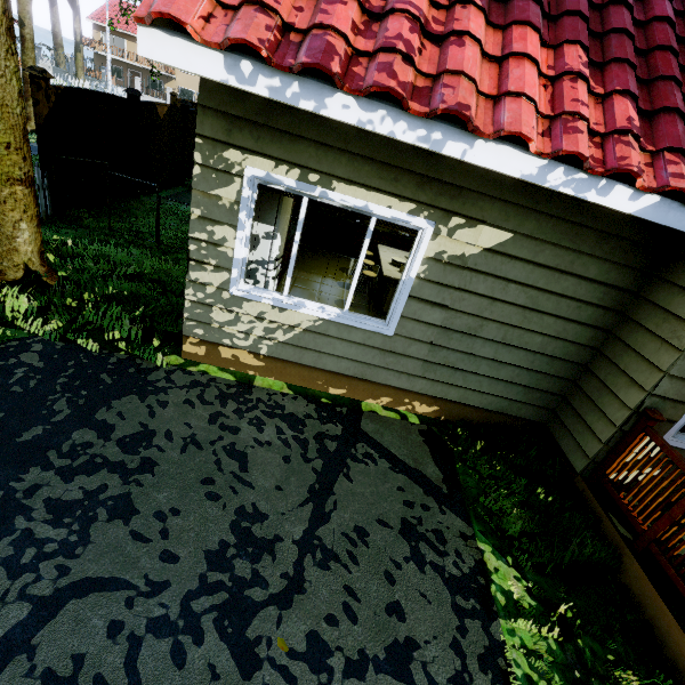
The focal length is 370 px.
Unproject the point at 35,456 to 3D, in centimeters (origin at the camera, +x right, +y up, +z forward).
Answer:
(-260, -96, 312)

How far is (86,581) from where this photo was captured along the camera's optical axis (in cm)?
248

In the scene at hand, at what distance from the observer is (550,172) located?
10.2 feet

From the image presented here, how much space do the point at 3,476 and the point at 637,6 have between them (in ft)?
24.6

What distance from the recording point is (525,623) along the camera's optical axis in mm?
3018

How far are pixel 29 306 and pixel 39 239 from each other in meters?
1.05

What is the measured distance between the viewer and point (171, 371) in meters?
4.43

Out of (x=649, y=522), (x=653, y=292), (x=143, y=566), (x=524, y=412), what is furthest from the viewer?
(x=524, y=412)

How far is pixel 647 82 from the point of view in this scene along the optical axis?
3.52 meters

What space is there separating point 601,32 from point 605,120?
116cm

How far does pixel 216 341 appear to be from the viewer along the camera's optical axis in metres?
4.59

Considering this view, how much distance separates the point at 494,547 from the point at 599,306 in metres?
2.92

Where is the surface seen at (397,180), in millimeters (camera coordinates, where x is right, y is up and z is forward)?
(553, 1608, 3632)

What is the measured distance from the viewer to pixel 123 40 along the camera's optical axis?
1950 inches

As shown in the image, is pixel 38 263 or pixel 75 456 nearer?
pixel 75 456

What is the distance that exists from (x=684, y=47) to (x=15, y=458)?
24.7 ft

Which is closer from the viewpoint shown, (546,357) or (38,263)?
(546,357)

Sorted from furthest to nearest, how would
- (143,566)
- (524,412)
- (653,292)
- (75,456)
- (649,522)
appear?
1. (524,412)
2. (653,292)
3. (649,522)
4. (75,456)
5. (143,566)

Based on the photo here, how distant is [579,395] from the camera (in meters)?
4.58

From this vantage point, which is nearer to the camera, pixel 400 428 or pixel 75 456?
pixel 75 456

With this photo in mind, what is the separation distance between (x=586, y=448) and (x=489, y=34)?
4.43 metres

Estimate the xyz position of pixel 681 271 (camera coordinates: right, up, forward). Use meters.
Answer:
(3.43, 0.72, 3.67)

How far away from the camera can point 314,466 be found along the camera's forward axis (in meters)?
3.80
